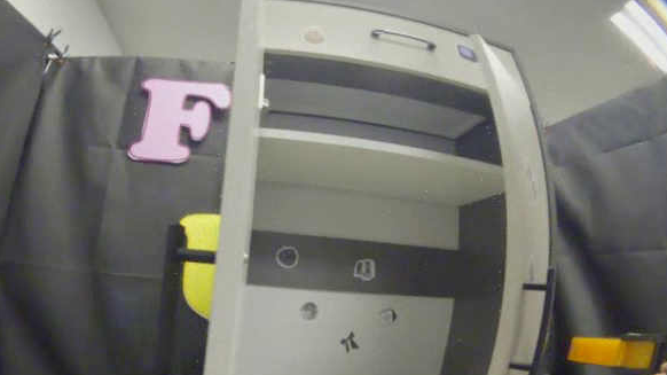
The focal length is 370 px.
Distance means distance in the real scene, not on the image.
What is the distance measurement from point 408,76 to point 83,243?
93.3cm

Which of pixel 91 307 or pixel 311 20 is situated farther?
pixel 91 307

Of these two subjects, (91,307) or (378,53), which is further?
(91,307)

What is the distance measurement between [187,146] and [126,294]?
1.762ft

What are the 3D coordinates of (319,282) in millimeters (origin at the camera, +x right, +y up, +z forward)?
(-25, -223, 747)

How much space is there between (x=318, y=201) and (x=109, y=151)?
674mm

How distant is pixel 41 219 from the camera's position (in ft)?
2.57

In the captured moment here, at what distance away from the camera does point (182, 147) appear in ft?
3.46

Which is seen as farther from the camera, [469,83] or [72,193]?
[72,193]

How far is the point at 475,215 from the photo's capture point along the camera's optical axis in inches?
31.39

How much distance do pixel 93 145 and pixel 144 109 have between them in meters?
0.22

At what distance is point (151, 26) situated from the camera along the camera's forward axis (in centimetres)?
243.5

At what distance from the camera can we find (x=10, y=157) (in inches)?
30.87

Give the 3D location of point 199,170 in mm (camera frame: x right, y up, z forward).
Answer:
(-391, 64, 1039)

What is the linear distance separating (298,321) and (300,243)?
0.19 m

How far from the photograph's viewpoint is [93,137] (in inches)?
37.74

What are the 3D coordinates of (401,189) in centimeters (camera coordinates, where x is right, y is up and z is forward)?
(14.8, -0.1, 78.5)

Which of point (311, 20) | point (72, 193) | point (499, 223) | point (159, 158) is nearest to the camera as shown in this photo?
point (311, 20)

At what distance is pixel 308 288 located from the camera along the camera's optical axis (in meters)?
0.74

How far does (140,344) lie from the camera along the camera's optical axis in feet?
2.56

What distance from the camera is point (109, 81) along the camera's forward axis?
3.489 ft

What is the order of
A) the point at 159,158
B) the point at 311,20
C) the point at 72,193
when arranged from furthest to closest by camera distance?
the point at 159,158
the point at 72,193
the point at 311,20

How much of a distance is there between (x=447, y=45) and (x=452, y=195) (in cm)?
35.2
